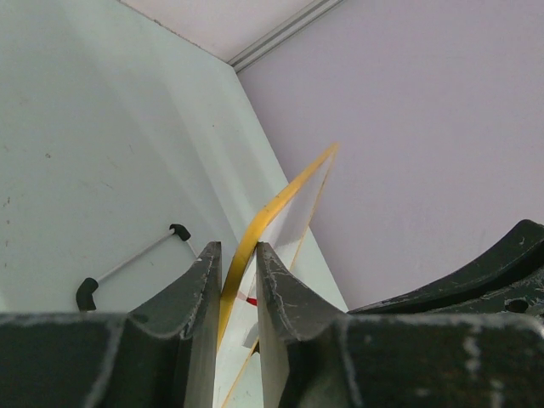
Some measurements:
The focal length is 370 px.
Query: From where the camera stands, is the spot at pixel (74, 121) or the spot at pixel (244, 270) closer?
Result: The spot at pixel (244, 270).
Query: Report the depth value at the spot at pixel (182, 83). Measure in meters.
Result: Roughly 0.557 meters.
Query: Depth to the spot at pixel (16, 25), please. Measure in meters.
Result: Roughly 0.309 meters.
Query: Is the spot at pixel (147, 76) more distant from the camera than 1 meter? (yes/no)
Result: No.
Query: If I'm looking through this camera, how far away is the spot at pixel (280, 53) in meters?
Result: Roughly 0.838 meters.
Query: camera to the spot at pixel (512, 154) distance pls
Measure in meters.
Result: Roughly 0.707 meters.
